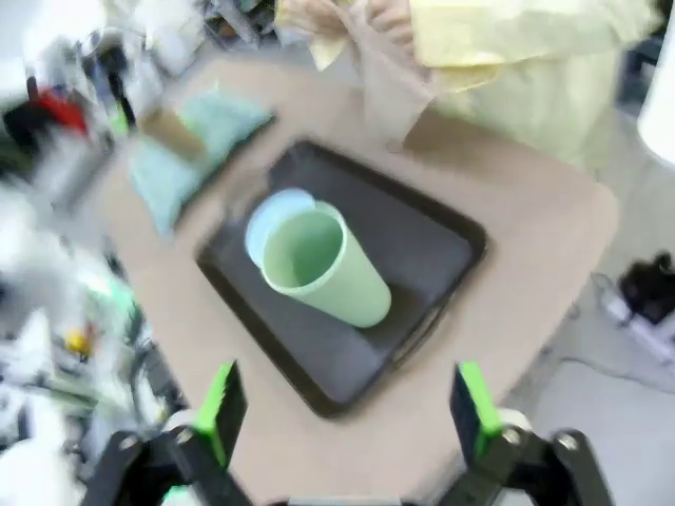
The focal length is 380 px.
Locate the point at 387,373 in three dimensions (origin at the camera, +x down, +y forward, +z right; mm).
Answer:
(121, 400, 49)

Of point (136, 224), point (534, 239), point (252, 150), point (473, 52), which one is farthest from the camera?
point (136, 224)

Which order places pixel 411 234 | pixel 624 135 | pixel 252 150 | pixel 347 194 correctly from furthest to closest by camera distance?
pixel 624 135 → pixel 252 150 → pixel 347 194 → pixel 411 234

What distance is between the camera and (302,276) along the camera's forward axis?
404mm

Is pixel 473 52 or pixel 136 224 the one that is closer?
pixel 473 52

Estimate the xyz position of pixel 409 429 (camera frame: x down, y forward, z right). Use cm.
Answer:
(18.0, 37.9, 7.3)

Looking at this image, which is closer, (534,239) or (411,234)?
(534,239)

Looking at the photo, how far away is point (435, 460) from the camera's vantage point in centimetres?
35.3

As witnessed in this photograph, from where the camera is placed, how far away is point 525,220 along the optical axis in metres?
0.413

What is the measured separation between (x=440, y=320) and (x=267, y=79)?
26.85 inches

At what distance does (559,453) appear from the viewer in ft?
0.262

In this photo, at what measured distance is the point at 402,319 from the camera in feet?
1.427

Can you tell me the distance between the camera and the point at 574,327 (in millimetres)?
1042

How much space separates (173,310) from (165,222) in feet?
0.663

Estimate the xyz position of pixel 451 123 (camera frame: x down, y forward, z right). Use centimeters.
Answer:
(-19.9, 51.4, 15.9)

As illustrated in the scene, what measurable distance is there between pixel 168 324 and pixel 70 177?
3.988 m

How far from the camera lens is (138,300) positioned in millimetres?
674

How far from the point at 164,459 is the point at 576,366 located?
1.220 meters

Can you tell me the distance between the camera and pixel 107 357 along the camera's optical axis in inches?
32.25

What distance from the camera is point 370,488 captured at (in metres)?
0.367

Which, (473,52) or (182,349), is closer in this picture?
(473,52)

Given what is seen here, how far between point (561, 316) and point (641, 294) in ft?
2.641

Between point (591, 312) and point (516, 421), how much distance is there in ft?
3.927
